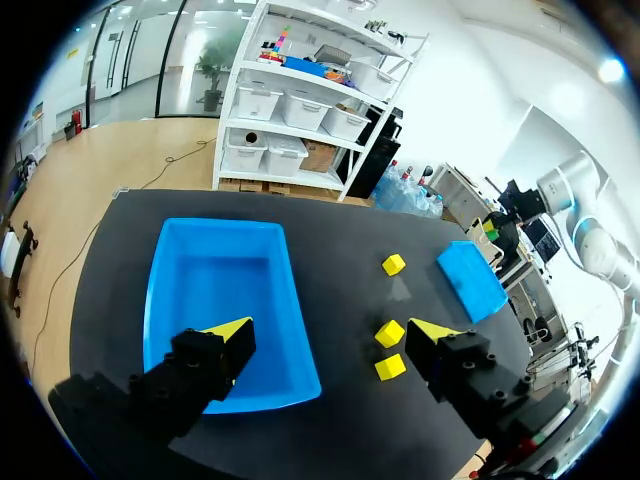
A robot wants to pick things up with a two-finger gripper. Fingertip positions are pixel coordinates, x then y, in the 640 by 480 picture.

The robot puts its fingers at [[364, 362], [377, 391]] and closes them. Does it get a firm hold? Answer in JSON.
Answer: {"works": false, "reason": "misses"}

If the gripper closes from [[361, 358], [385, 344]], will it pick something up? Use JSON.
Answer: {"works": false, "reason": "misses"}

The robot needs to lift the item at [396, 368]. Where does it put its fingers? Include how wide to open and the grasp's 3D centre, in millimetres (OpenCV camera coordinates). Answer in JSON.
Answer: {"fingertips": [[377, 350], [390, 387]], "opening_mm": 64, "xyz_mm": [81, 187, 269]}

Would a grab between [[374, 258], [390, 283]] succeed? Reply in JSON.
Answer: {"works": false, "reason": "misses"}

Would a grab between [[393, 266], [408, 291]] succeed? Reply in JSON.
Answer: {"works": false, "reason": "finger_hits_object"}

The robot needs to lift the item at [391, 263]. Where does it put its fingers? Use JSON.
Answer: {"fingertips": [[382, 256], [398, 280]]}

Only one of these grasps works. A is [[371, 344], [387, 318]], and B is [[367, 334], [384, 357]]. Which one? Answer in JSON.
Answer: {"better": "A", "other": "slips"}

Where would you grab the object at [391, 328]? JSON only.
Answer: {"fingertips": [[375, 325], [396, 346]]}

